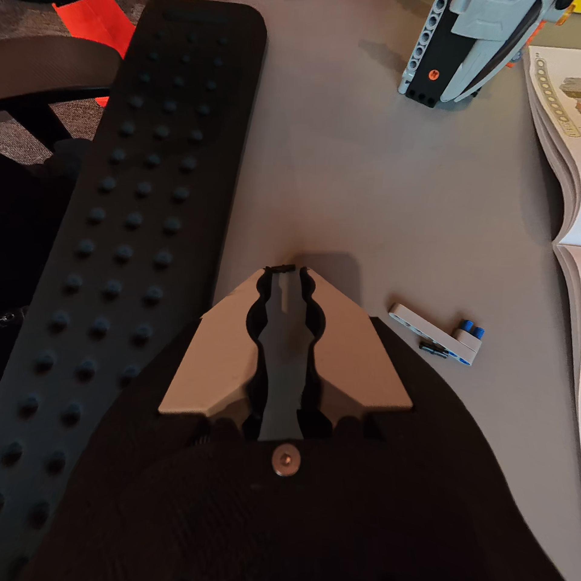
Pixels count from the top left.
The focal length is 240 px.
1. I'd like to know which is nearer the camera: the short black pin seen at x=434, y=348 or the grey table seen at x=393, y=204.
The short black pin.
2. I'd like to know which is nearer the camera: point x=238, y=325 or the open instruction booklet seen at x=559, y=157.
Point x=238, y=325.
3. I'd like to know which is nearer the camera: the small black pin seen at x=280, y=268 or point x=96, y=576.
Point x=96, y=576.
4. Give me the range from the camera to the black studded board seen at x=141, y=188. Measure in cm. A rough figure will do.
15 cm.
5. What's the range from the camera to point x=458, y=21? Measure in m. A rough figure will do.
0.14 m.
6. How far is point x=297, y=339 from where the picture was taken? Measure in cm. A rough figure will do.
15 cm.
